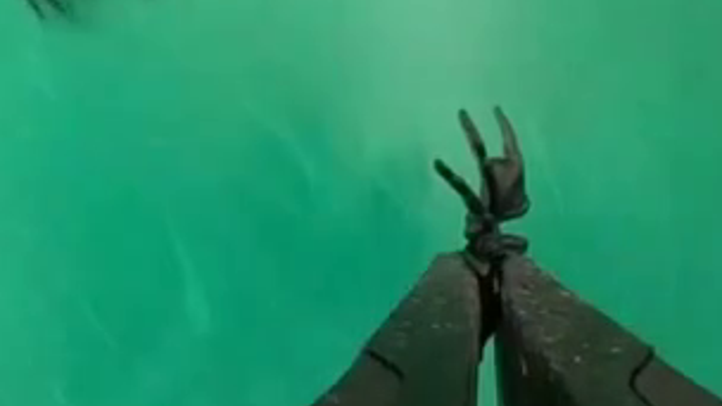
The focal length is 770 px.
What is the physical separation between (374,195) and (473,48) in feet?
0.119

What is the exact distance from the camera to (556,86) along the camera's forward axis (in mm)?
156

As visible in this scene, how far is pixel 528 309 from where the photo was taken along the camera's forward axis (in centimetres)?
8.6

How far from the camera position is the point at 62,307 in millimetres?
152

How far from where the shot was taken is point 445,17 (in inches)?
6.03

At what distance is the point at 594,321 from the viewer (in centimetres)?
8.3

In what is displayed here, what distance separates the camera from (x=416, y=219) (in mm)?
156

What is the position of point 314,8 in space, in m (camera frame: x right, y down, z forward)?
(-0.009, -0.039, 0.151)

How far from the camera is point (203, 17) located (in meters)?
0.150

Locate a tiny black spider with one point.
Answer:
[485,186]

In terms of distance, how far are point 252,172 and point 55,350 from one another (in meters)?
0.050

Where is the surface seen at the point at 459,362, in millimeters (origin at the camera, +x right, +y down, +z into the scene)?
(9, 15, 73)

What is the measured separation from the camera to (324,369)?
0.515 ft

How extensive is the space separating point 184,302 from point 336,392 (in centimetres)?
9.1
